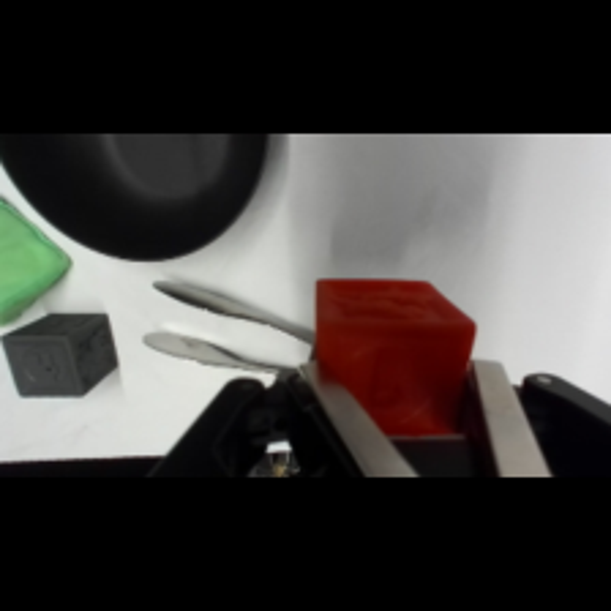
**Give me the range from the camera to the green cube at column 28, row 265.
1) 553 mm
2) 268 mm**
2) 268 mm

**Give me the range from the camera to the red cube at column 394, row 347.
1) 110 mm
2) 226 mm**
1) 110 mm

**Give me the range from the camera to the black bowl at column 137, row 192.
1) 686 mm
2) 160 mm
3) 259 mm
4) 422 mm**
3) 259 mm

